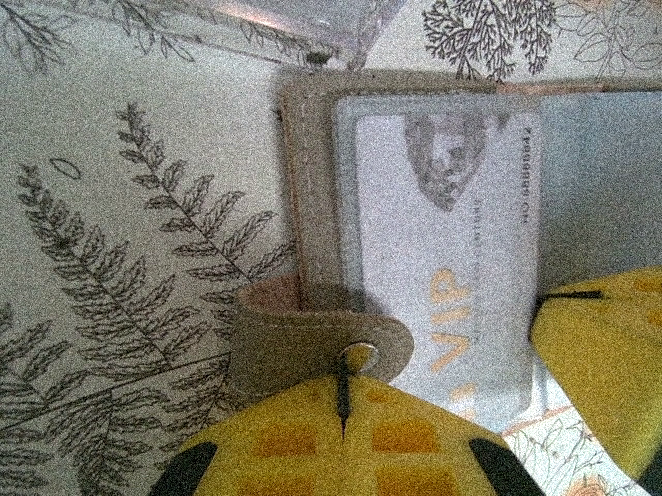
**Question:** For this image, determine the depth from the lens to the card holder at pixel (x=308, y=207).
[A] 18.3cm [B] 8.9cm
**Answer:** [B]

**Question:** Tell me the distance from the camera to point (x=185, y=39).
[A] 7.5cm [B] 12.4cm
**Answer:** [A]

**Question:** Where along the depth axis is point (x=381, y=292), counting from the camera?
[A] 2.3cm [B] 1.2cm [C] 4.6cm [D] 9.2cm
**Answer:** [D]

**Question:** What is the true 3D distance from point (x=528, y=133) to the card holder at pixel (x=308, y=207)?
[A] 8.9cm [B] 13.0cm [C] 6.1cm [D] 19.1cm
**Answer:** [C]

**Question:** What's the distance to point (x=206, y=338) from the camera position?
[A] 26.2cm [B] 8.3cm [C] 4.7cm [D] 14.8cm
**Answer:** [B]

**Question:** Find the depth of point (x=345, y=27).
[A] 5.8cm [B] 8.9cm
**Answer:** [B]

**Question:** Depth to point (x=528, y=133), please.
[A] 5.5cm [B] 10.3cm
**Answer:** [B]

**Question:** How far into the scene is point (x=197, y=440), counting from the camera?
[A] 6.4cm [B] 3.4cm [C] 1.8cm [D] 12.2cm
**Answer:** [A]

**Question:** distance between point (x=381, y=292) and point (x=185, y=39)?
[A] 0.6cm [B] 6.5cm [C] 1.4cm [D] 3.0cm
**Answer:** [B]

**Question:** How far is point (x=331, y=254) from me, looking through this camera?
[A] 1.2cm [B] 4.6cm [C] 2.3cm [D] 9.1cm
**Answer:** [D]

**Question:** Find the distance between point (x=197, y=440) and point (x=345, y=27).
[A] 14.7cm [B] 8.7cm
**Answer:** [B]

